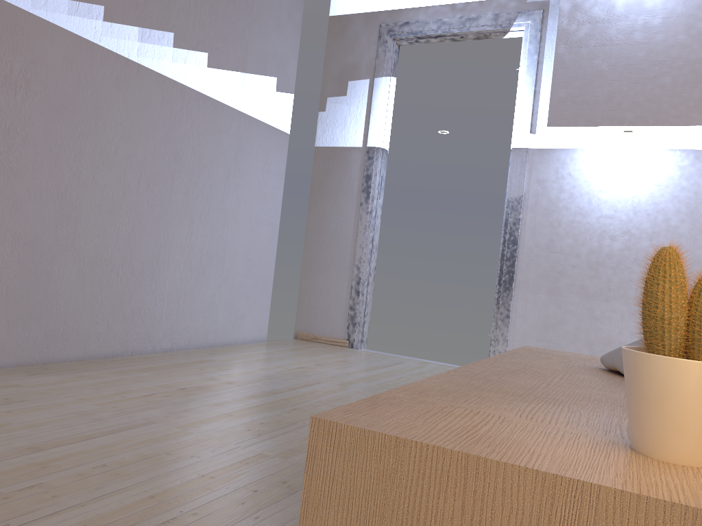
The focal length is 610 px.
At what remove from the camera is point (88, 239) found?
8.34 feet

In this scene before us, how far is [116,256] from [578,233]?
239 centimetres

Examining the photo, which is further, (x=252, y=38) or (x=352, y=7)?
(x=352, y=7)

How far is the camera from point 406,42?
12.9 ft

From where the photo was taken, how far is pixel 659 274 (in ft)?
2.58

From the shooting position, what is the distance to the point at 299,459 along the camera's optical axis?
5.15 ft

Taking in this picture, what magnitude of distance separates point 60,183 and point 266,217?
142 cm

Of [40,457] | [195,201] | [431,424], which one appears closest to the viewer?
[431,424]

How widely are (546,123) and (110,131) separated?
2.31 m

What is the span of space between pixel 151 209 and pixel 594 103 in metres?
2.28

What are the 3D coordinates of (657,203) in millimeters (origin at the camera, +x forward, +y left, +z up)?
(3182, -1602, 310)

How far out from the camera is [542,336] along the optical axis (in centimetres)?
340

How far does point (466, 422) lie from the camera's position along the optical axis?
85cm

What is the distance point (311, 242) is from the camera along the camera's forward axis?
161 inches

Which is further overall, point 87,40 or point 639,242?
point 639,242

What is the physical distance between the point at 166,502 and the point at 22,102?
66.8 inches

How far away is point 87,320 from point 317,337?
5.60ft

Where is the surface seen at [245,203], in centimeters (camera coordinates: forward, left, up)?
(348, 61, 34)

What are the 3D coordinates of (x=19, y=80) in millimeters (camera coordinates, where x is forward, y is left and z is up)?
(2211, 1206, 665)

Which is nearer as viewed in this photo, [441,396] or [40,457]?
[441,396]

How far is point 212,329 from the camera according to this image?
332 centimetres

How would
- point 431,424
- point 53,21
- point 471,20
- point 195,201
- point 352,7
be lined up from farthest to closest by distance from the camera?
point 352,7
point 471,20
point 195,201
point 53,21
point 431,424

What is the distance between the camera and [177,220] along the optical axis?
3.00 metres
